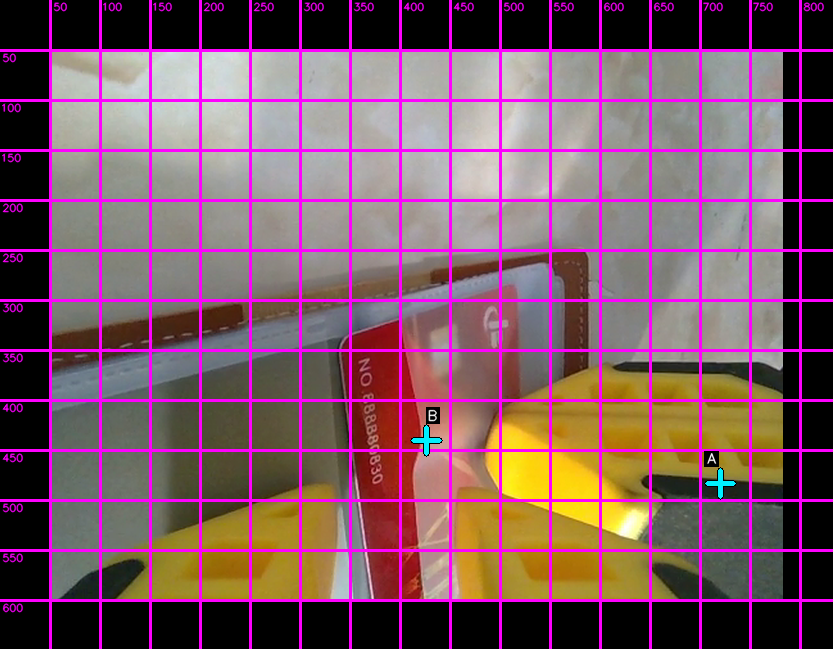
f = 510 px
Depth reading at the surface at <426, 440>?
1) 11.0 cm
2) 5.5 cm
1
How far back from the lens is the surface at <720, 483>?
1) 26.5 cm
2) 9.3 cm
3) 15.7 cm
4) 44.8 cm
2
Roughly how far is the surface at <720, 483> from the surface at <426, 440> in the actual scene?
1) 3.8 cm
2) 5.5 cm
2
